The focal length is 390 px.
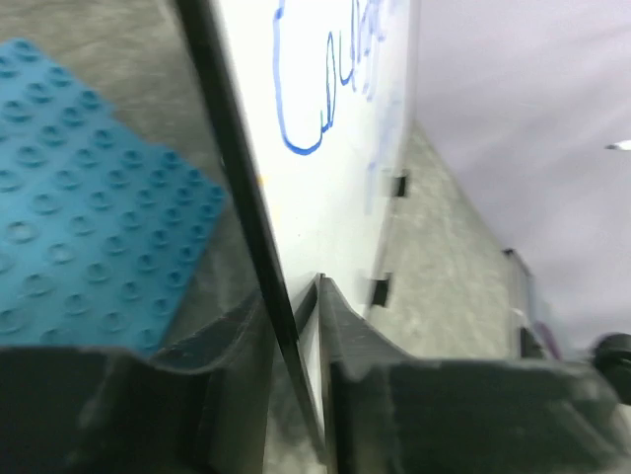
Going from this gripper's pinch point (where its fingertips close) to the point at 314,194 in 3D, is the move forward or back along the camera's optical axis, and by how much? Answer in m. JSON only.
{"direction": "back", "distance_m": 0.022}

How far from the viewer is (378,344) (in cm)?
8.6

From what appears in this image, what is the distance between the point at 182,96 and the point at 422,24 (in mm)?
461

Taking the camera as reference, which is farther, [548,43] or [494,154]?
[494,154]

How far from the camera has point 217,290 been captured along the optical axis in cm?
23.2

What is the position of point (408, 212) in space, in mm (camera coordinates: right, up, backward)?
(115, 32, -469)

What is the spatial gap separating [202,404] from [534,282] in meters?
0.834

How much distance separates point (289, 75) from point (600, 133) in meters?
0.669

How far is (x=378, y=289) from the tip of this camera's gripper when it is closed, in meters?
0.180

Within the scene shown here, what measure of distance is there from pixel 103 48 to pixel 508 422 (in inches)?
11.39

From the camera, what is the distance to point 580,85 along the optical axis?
55.7 cm

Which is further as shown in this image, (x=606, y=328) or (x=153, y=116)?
(x=606, y=328)

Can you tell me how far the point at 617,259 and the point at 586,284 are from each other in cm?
7.4

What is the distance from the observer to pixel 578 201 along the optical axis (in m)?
0.647

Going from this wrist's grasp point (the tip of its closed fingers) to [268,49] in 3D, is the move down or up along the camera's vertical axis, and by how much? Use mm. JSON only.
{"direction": "up", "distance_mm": 58}

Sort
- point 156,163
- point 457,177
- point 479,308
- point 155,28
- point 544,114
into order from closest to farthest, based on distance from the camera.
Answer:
point 156,163, point 155,28, point 479,308, point 544,114, point 457,177

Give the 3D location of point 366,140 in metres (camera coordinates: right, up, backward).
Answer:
(0.029, 0.054, -0.212)

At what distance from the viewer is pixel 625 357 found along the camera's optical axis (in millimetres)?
436

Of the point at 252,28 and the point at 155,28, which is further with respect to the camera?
the point at 155,28

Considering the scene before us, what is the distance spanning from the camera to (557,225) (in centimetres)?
68.1

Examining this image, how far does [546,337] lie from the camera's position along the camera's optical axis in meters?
0.669

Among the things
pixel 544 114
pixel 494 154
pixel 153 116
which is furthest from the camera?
pixel 494 154

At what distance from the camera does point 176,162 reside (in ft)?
0.714

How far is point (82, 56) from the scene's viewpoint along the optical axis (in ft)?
0.743

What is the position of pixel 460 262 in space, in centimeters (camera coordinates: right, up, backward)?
(20.1, -3.1, -52.8)

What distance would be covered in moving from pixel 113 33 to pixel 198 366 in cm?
26.5

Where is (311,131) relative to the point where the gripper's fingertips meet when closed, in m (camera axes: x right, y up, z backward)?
(0.005, 0.051, 0.031)
